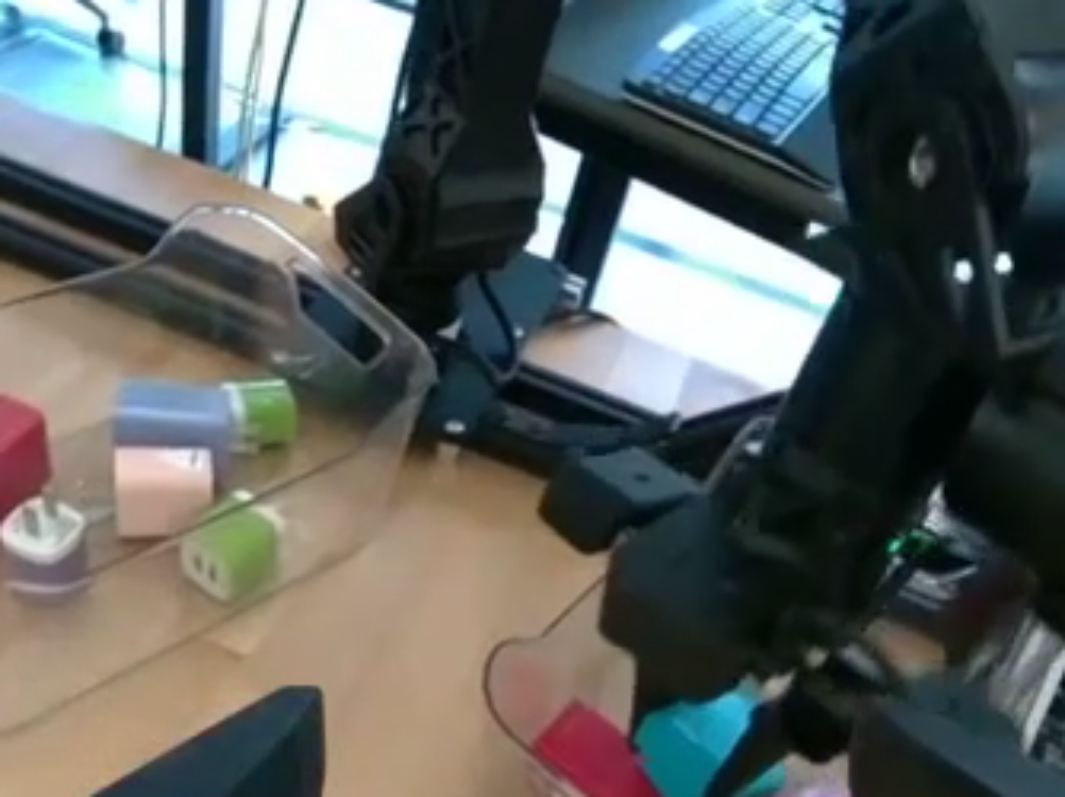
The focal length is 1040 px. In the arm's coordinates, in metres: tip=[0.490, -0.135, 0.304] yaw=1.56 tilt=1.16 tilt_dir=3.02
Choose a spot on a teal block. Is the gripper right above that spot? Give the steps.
Teal block: pixel (687, 734)
Where the gripper would land: below the image
Error right in the image ≈ 0.130 m
Error up in the image ≈ 0.183 m
Image right, in the arm's axes = (cos(yaw), sin(yaw)) = (cos(1.56), sin(1.56)) = (0.011, 1.000)
Image up, in the arm's axes = (-sin(yaw), cos(yaw)) = (-1.000, 0.011)
Move = error right × image right + error up × image up = 0.130 × (0.011, 1.000) + 0.183 × (-1.000, 0.011) = (-0.182, 0.132) m
Goal = tip + move = (0.490, -0.135) + (-0.182, 0.132) = (0.308, -0.003) m
Distance to move = √((-0.182)² + 0.132²) = 0.225 m
Lined up (within 0.02 m)? 0.225 ≥ 0.02, so no
